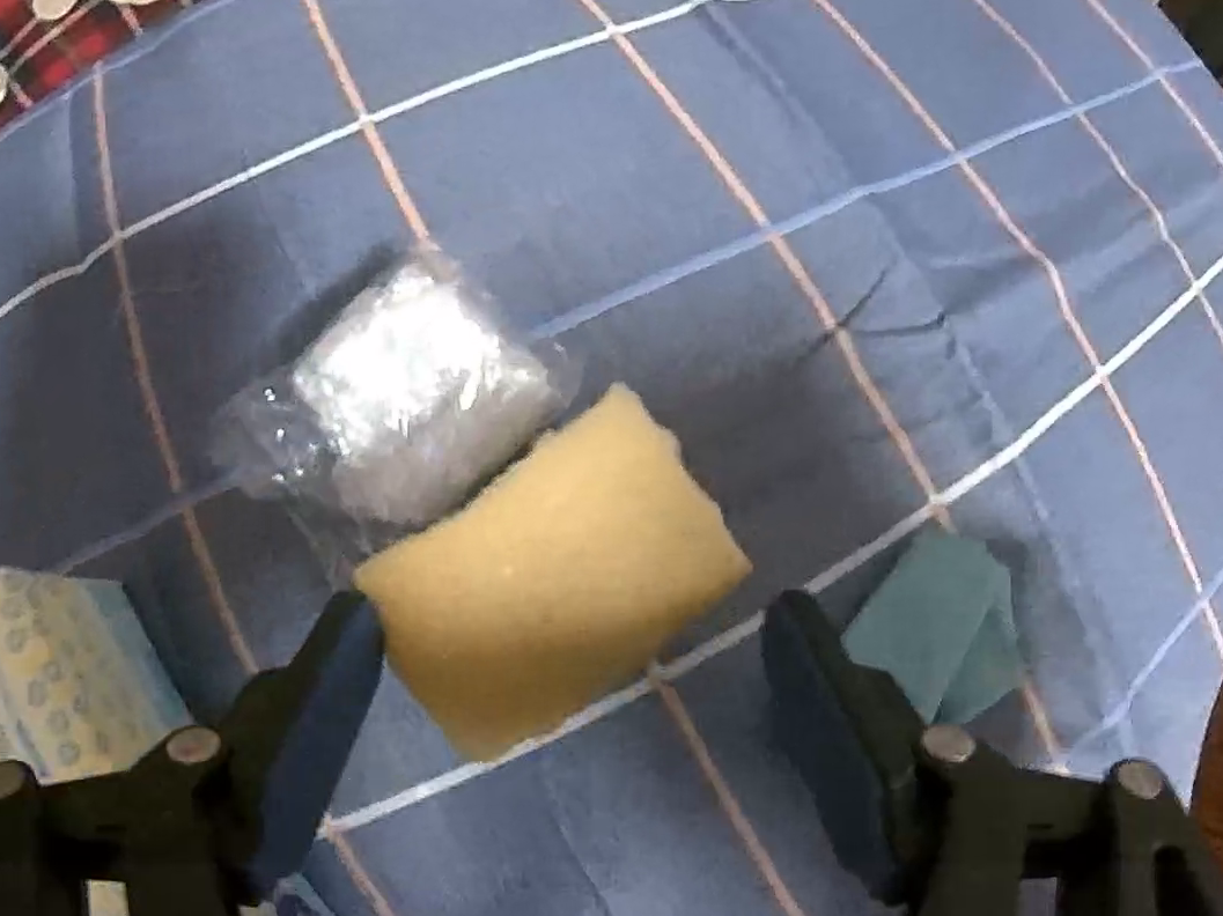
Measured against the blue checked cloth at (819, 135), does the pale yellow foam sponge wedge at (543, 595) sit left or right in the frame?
left
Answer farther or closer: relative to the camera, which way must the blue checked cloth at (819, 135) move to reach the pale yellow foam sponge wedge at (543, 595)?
closer
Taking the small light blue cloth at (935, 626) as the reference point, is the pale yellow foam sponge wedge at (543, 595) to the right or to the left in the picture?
left
